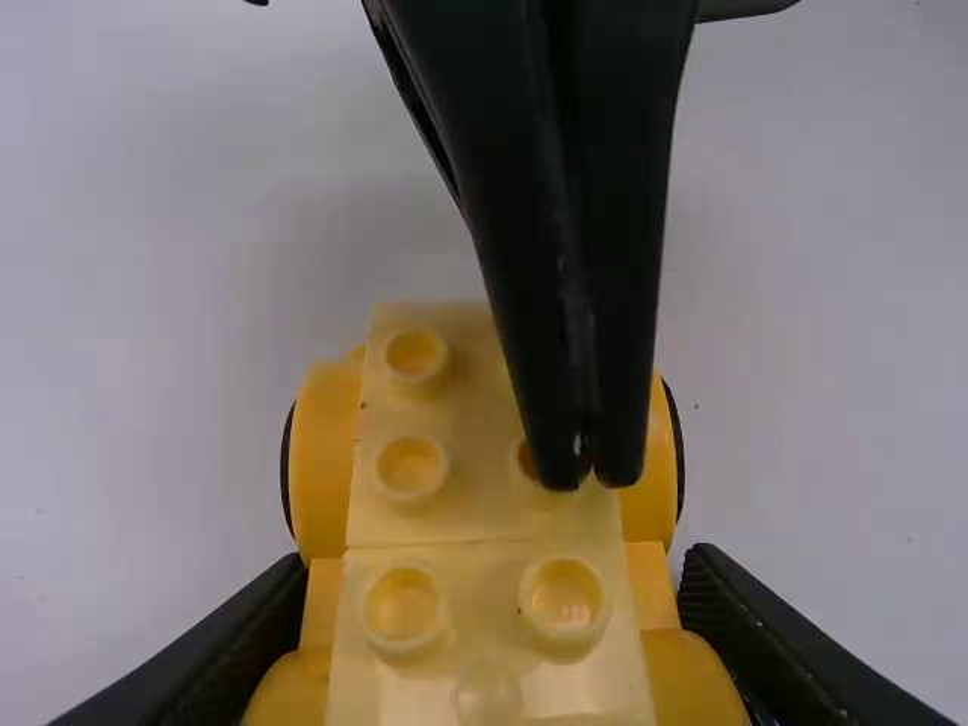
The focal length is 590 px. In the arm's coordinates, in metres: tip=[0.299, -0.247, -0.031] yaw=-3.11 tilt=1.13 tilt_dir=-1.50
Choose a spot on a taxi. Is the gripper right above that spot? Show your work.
Taxi: pixel (381, 522)
Where the gripper would land: (499, 582)
Offset right in the picture ≈ -0.012 m
Offset up in the picture ≈ -0.003 m
Picture right, in the arm's axes = (cos(yaw), sin(yaw)) = (cos(-3.11), sin(-3.11)) = (-1.000, -0.032)
Picture up, in the arm's axes = (-sin(yaw), cos(yaw)) = (0.032, -1.000)
Move = offset right × picture right + offset up × picture up = -0.012 × (-1.000, -0.032) + (-0.003) × (0.032, -1.000) = (0.012, 0.003) m
Target = tip + move = (0.299, -0.247) + (0.012, 0.003) = (0.311, -0.244) m
Distance to move = √(0.012² + 0.003²) = 0.012 m
Lined up (within 0.02 m)? 0.012 < 0.02, so yes
